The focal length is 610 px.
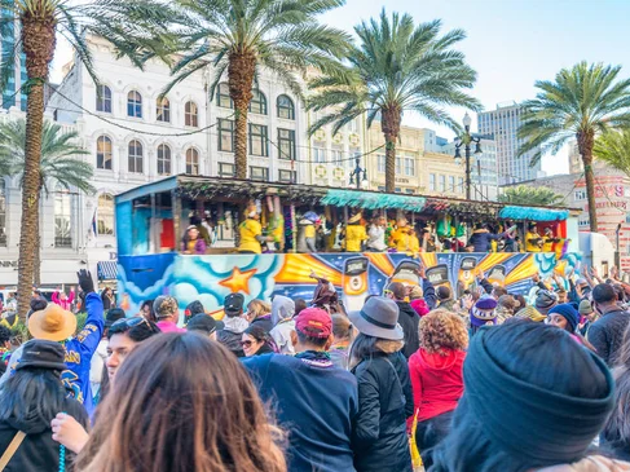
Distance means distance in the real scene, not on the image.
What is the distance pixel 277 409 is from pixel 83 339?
251cm

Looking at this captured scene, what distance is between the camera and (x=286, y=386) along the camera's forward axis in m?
3.44

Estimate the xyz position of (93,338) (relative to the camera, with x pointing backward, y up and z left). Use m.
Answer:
(-5.21, -0.88, 1.91)

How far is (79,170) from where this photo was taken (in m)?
31.1

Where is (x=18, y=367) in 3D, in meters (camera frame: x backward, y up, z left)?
(-3.12, -0.69, 1.54)

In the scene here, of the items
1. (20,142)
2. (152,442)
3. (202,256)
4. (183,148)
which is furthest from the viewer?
(183,148)

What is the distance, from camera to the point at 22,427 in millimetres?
2912

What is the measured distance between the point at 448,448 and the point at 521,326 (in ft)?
1.39

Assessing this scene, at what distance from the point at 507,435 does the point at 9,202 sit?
38418mm

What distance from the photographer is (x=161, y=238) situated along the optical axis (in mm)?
14879

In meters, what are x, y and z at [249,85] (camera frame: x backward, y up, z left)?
(-18.87, 4.65, 2.05)

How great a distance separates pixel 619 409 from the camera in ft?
9.26

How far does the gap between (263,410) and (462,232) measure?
19.5 m

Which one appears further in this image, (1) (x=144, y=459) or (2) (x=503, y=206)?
(2) (x=503, y=206)

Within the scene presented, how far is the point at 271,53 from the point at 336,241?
6.91 m

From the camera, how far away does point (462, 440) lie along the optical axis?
1790 millimetres

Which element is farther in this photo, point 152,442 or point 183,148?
point 183,148

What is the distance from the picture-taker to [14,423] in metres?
2.91

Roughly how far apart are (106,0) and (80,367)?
13.4 m

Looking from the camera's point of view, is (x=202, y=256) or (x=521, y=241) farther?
(x=521, y=241)

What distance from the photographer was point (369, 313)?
14.7 ft

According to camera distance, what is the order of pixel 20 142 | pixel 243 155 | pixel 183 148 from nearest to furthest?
pixel 243 155
pixel 20 142
pixel 183 148

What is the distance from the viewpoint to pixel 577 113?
27.8 metres
